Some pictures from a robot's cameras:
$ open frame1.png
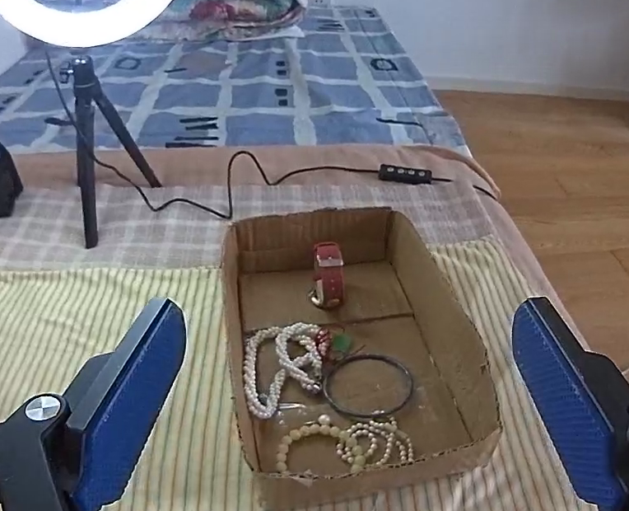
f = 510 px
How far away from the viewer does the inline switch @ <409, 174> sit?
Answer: 64.0 cm
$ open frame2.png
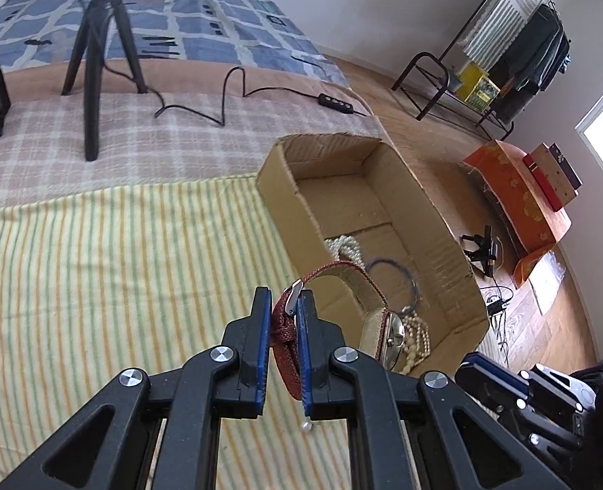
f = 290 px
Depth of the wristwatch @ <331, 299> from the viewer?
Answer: 23.0 cm
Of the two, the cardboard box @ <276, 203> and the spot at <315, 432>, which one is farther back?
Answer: the cardboard box @ <276, 203>
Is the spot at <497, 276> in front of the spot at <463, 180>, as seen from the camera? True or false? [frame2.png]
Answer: true
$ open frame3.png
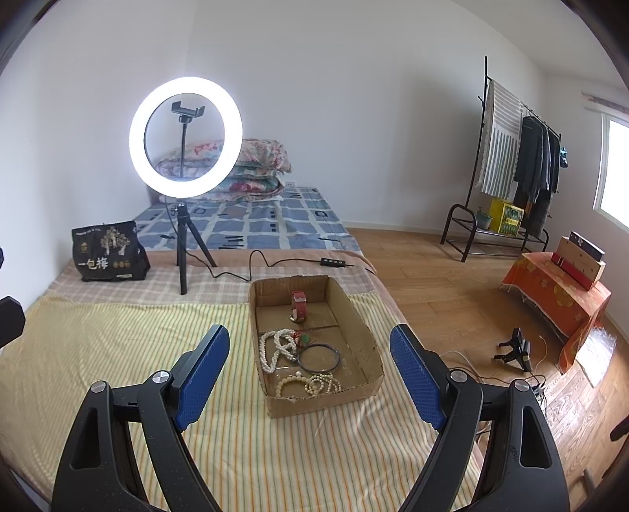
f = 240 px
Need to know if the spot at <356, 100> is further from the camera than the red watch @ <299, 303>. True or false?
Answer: true
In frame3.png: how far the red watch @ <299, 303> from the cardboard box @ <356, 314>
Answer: 10.0 cm
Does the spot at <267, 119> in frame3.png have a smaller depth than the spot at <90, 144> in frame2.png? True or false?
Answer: false
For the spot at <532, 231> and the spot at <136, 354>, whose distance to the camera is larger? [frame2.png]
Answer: the spot at <532, 231>
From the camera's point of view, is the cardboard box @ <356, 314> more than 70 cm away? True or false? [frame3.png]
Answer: false
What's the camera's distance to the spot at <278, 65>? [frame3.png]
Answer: 123.6 cm
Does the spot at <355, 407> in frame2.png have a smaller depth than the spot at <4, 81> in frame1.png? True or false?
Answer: true
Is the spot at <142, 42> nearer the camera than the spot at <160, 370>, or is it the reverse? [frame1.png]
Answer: the spot at <160, 370>
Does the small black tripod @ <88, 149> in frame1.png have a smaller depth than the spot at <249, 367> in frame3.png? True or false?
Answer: false
